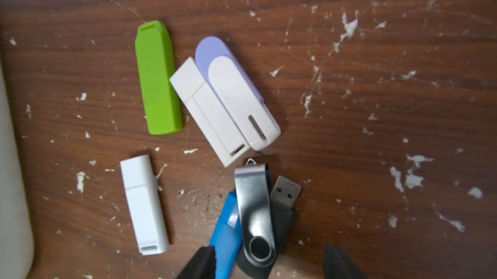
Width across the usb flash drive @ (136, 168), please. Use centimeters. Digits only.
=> 2.0
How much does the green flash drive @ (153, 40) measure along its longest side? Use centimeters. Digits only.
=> 6.1
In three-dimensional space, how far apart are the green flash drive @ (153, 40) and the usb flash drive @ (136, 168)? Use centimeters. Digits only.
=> 7.2
